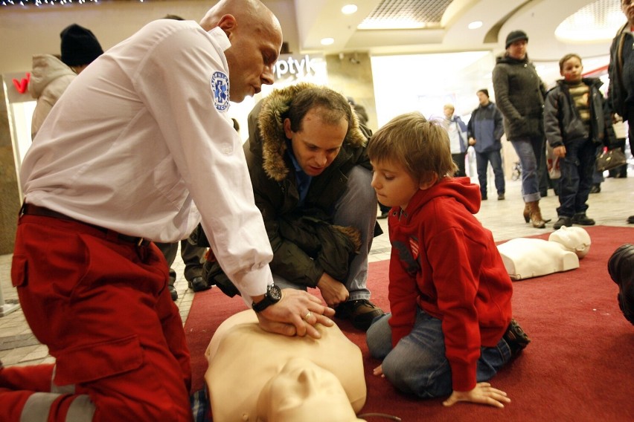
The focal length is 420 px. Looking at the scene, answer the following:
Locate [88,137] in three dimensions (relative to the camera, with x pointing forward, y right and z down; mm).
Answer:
(955, -514, -167)

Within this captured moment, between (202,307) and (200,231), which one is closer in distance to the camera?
(200,231)

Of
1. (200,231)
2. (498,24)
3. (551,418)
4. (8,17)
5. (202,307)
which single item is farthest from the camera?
(498,24)

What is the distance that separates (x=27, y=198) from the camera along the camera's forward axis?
3.11ft

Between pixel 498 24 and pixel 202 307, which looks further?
pixel 498 24

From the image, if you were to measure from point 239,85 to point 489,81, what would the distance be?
29.8ft

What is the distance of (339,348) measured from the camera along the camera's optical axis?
106 cm

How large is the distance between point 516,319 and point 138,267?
4.22 feet

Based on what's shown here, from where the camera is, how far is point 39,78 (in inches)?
86.3

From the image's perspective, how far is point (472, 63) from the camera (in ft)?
30.7

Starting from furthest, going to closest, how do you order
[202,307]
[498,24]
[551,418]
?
[498,24]
[202,307]
[551,418]

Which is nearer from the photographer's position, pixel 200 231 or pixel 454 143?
pixel 200 231

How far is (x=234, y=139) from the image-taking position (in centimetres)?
98

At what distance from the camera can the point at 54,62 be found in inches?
88.5

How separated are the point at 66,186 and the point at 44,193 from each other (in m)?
0.05

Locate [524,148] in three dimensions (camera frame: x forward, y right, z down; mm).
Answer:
(3598, 1765, -527)

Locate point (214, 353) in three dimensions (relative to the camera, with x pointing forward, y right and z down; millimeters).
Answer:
(1162, -281, 391)

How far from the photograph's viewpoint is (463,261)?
1.04 metres

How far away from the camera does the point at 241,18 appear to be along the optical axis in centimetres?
116

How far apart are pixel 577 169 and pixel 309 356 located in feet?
10.7

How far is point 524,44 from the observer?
3660mm

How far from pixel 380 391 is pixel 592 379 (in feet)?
1.73

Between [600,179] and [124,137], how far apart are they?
22.3ft
